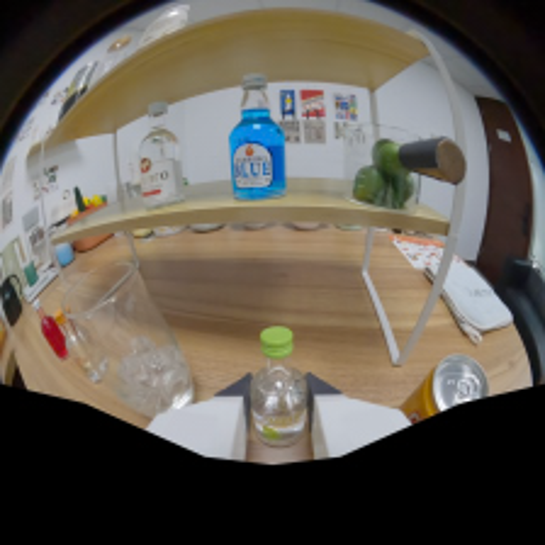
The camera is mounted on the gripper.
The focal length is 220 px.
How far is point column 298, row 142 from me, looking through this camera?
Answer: Looks like 62.1 inches.
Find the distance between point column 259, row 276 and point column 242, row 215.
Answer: Around 9.3 inches, point to point.
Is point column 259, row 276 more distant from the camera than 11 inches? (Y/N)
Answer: Y
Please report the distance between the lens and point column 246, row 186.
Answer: Point column 246, row 186 sits about 5.2 inches away.
